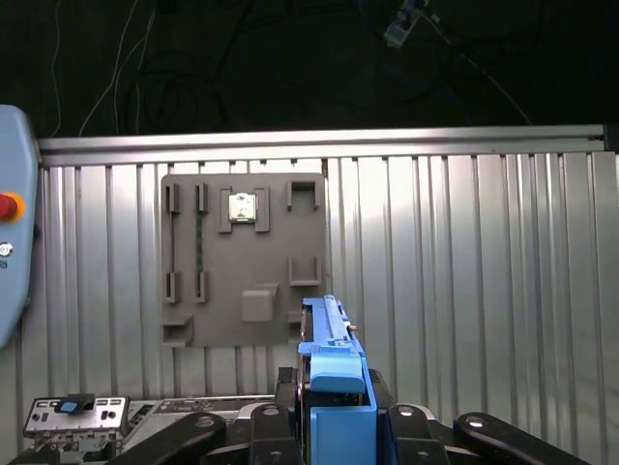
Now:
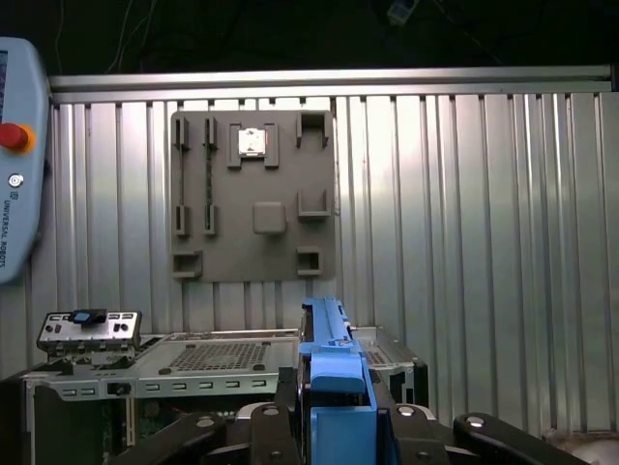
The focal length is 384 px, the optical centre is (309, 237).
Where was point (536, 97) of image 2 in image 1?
[529, 156]
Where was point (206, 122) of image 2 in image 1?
[196, 189]
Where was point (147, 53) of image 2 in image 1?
[143, 76]
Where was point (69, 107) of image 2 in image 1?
[59, 169]
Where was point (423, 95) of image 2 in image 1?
[415, 156]
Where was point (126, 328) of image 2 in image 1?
[113, 416]
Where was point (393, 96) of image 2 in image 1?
[385, 157]
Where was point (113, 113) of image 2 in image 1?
[103, 176]
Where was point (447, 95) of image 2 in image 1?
[439, 155]
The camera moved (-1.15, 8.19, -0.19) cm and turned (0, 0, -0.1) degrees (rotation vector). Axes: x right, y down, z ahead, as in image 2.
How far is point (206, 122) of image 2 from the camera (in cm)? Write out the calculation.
Same point in image 1: (196, 189)
Lens distortion: small
Corrected for the turn = (196, 189) rotated by (0, 0, 0.1) degrees = (196, 189)
Disparity in y = 189 - 122 = 67 px
Pixels from centre = 189 - 237 = -48 px
Depth = (focal length * move down - pixels from centre * move ahead) / disparity = (384 * 8.19 - (-48) * (-0.19)) / 67 = (3144.96 - 9.12) / 67 = 3135.84 / 67 = 46.8 cm
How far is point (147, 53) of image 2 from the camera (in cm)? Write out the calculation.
Same point in image 1: (143, 76)
Lens distortion: small
Corrected for the turn = (143, 76) rotated by (0, 0, 0.1) degrees = (143, 76)
Disparity in y = 76 - 53 = 23 px
Pixels from centre = 76 - 237 = -161 px
Depth = (focal length * move down - pixels from centre * move ahead) / disparity = (384 * 8.19 - (-161) * (-0.19)) / 23 = (3144.96 - 30.59) / 23 = 3114.37 / 23 = 135.4 cm
